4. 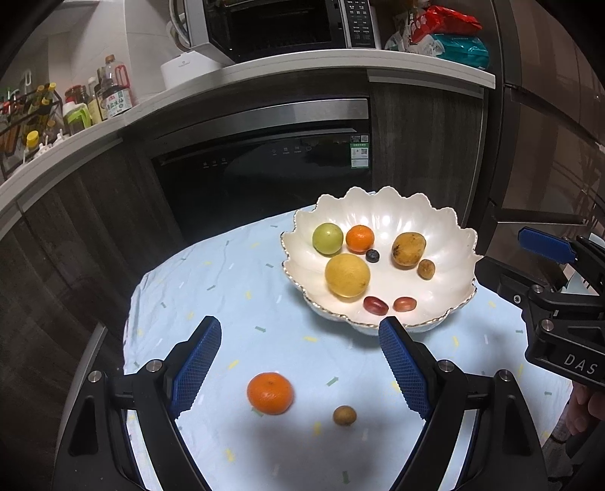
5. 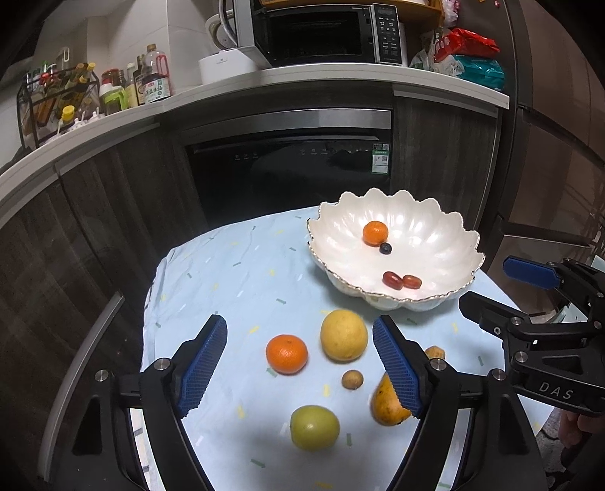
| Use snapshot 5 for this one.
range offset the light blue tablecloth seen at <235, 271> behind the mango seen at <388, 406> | 21cm. |
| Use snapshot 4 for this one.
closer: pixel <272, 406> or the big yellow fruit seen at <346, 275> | Pixel <272, 406>. |
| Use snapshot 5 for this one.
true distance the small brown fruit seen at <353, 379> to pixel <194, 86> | 100cm. |
